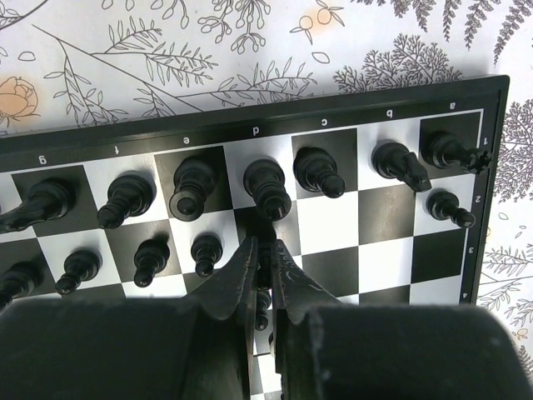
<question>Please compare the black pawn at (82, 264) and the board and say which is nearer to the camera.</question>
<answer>black pawn</answer>
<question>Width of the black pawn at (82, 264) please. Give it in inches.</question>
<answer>0.5</answer>
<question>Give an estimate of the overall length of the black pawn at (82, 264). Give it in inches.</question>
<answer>0.9</answer>
